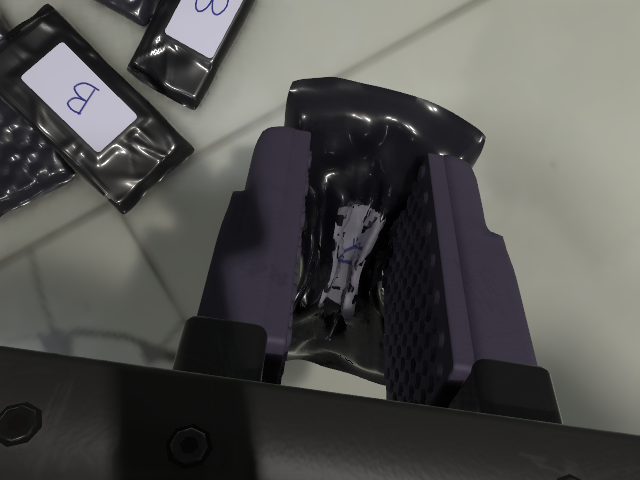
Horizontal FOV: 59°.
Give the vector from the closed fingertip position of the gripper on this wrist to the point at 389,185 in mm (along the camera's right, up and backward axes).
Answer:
(9, 5, 2)

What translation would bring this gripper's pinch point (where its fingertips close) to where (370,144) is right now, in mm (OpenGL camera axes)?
(4, 14, 4)

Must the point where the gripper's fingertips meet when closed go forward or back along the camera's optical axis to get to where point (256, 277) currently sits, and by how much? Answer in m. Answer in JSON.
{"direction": "back", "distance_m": 0.045}

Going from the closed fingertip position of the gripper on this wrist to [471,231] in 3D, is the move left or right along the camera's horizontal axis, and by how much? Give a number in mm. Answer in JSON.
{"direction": "right", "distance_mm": 20}

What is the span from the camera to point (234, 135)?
0.33 meters

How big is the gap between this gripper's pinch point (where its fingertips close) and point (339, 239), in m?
0.008

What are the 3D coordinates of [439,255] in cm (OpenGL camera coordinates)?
(2.1, -0.3, -9.8)

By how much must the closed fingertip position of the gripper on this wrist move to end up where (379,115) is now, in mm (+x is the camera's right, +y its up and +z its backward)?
(6, 20, 7)

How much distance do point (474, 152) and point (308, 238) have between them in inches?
1.65

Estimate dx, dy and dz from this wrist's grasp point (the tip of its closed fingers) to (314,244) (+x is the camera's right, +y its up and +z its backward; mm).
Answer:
(-8, -9, -2)

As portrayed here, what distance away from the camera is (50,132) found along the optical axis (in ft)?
0.98

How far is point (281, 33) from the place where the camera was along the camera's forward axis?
32.4cm

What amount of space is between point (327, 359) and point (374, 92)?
0.07 metres

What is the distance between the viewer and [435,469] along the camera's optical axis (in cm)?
6.3

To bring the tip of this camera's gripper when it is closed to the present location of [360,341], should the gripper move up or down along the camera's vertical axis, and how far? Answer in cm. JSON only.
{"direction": "down", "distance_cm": 3.3}

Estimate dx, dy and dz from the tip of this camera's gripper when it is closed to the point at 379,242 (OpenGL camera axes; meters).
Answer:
(0.007, -0.008, -0.004)

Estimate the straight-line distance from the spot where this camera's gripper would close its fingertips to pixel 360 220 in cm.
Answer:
0.5

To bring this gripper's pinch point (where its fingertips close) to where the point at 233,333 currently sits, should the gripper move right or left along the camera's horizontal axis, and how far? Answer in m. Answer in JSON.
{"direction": "left", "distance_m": 0.019}

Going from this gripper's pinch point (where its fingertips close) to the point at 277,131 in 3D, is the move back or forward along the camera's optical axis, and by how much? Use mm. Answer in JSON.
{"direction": "back", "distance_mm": 18}

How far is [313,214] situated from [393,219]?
1.9 centimetres
